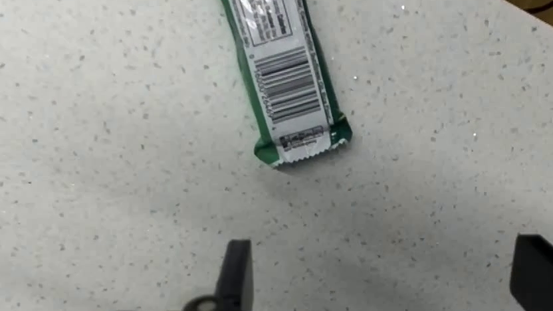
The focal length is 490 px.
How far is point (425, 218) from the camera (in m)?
0.285
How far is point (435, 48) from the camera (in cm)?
25.5
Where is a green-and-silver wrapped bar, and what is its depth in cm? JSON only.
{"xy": [287, 74], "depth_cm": 23.0}
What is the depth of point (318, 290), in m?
0.295
